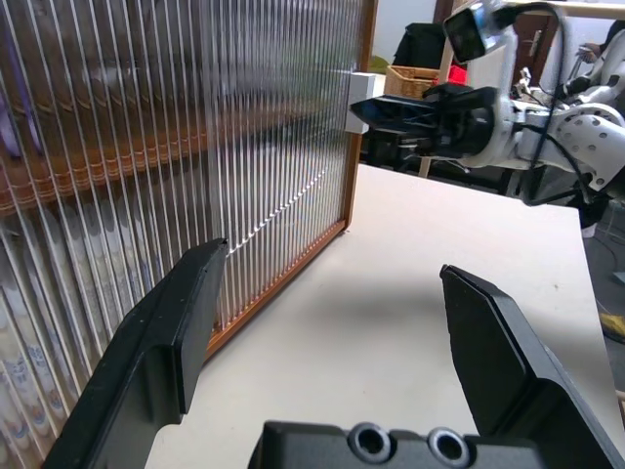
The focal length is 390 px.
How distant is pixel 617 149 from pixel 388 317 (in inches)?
9.06

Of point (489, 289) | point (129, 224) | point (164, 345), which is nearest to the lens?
point (164, 345)

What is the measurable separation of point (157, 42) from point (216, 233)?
4.39 inches

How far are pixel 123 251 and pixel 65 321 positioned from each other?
0.128 feet

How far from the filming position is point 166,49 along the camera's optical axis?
172 millimetres

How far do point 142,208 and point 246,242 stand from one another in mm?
96

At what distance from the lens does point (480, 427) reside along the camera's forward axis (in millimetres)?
83

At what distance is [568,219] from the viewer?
1.789 ft

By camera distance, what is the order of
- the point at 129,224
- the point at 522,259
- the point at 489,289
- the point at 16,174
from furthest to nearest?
the point at 522,259, the point at 129,224, the point at 16,174, the point at 489,289

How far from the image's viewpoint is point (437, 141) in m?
0.329

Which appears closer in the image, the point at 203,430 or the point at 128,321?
the point at 128,321

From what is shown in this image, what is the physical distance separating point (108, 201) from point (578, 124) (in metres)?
0.352

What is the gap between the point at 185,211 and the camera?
0.700 ft

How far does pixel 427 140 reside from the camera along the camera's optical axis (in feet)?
1.095

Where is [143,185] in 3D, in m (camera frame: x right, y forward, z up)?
(-0.081, 0.184, 0.024)

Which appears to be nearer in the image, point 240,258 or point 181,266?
point 181,266

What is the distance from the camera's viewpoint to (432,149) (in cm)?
33.4

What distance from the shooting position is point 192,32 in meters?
0.181

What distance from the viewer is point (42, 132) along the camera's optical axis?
0.137m

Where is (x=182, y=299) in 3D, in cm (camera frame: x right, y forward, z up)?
(-2.5, 7.5, -1.2)

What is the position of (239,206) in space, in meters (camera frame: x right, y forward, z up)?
(-0.048, 0.255, 0.019)

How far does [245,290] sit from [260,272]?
0.074 feet

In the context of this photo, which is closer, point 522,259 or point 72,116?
point 72,116
